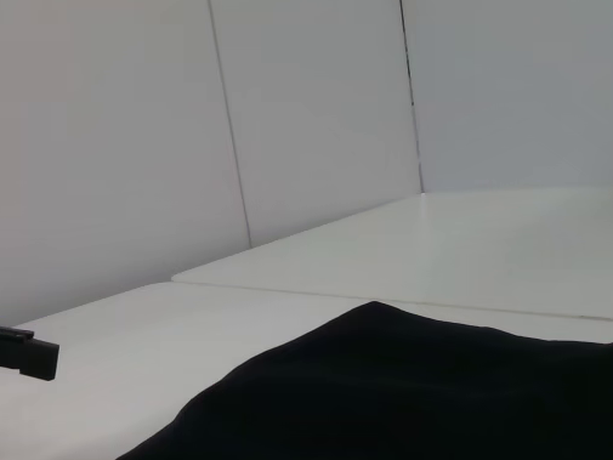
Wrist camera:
I need to know which is nearer the camera, point (265, 333) or point (562, 37). Return JSON.

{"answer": "point (265, 333)"}

How much distance separates the camera from the spot near (432, 420) in cm? Return JSON.

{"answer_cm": 41.3}

Can you estimate how far point (562, 37) is from the spot near (432, 420) in cm? Return JSON.

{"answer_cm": 83.7}

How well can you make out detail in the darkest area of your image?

The darkest area is almost solid black, so very little detail shows there.

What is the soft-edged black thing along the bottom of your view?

Dark fabric or cloth

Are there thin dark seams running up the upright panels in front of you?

Yes, thin dark seams run between the upright panels.

Estimate how far from the lens point (310, 3) is. In cm, please. Return JSON.

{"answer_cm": 116.3}

